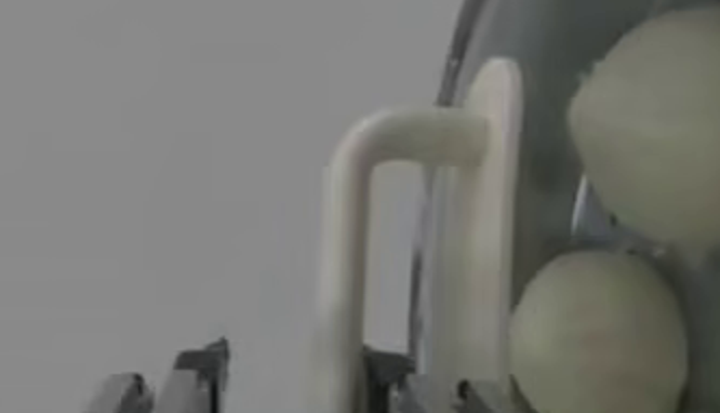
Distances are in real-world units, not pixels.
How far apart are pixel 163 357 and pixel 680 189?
398 mm

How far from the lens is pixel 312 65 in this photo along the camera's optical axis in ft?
1.802

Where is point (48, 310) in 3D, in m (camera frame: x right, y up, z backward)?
(-0.229, -0.077, -0.500)

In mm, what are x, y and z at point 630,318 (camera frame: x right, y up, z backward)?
(87, -37, -248)

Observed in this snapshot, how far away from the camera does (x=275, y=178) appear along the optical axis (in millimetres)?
542

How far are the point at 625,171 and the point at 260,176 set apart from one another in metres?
0.351

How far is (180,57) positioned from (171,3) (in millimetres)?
43

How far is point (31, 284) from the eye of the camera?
49.9 cm

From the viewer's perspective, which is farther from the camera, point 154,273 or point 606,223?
point 154,273

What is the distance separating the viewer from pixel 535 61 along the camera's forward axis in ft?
0.945

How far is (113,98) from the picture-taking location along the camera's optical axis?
524 millimetres

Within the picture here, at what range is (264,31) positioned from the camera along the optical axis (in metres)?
0.545

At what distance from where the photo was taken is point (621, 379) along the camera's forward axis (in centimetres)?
24.7

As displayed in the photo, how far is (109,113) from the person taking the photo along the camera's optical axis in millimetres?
523

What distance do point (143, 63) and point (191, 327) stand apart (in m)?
0.204

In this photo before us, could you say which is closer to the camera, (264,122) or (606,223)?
(606,223)

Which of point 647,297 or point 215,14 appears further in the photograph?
point 215,14
